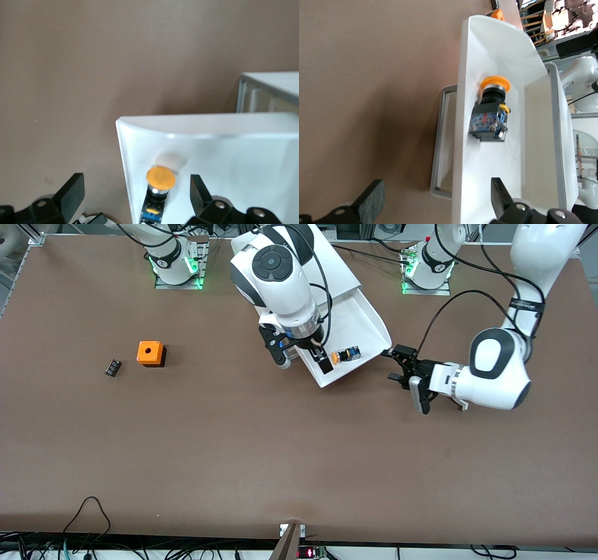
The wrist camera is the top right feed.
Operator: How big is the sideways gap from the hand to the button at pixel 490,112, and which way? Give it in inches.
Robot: Right 2.3 inches
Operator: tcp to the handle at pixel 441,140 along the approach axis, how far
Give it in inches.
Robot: About 12.1 inches
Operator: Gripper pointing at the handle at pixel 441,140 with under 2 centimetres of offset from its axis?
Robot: No
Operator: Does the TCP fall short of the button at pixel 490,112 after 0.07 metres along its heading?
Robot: No
